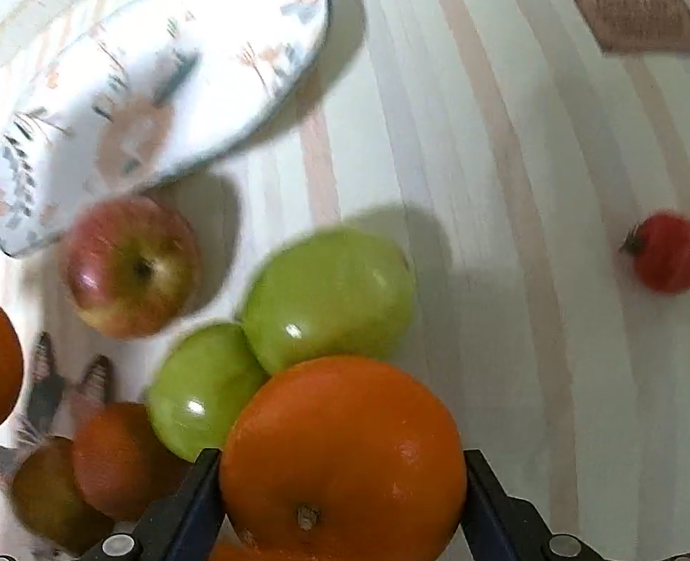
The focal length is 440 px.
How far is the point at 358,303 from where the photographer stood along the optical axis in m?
0.132

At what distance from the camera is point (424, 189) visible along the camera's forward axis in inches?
7.03

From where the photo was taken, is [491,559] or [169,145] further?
[169,145]

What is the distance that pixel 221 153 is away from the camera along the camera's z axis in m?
0.213

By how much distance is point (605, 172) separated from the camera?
6.17 inches

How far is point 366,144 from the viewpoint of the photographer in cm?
19.0

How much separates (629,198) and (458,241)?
0.249ft

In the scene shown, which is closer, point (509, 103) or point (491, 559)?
point (491, 559)

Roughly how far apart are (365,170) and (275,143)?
0.158ft

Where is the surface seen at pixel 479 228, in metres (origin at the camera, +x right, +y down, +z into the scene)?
(0.052, -0.021, 0.169)

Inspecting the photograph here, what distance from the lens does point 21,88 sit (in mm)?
316

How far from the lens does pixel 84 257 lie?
149 millimetres

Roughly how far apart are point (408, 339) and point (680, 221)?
0.382ft

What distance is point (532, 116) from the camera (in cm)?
17.0

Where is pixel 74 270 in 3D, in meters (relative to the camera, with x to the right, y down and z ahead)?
(-0.105, -0.007, 0.151)

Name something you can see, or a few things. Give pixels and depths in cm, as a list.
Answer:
- red apple (131,276): 15.8 cm
- brown label (642,22): 15.9 cm
- brownish fruit (52,495): 15.7 cm

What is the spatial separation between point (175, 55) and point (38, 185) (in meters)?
0.134

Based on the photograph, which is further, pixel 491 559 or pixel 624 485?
pixel 624 485
